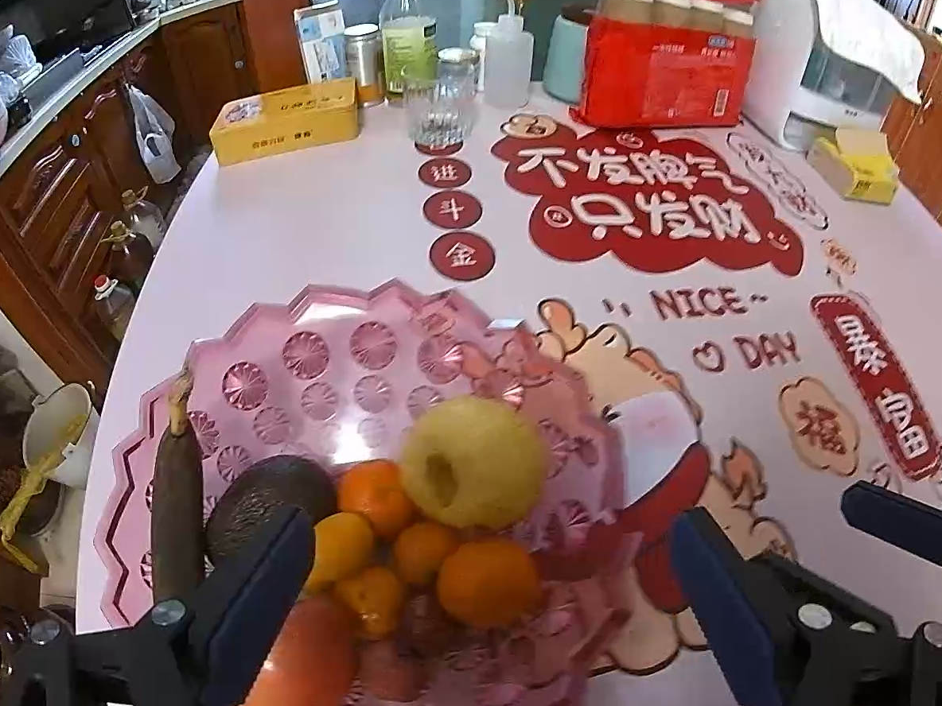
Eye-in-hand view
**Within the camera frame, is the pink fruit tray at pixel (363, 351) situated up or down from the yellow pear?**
up

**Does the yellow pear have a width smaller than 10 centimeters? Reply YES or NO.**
YES.

